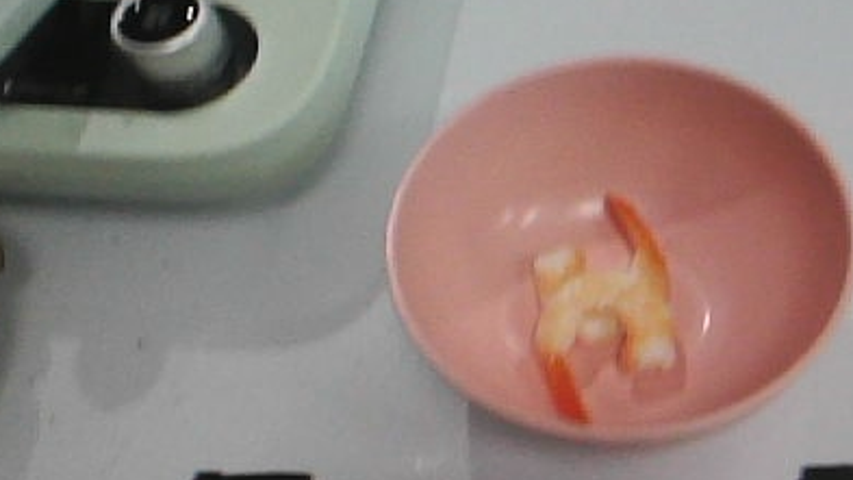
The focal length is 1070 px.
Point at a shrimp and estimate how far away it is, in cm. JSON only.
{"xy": [587, 305], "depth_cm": 34.1}
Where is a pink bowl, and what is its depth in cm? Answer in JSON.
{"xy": [730, 181], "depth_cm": 35.2}
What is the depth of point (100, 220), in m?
0.40
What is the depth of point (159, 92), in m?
0.35
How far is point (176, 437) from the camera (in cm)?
35.0
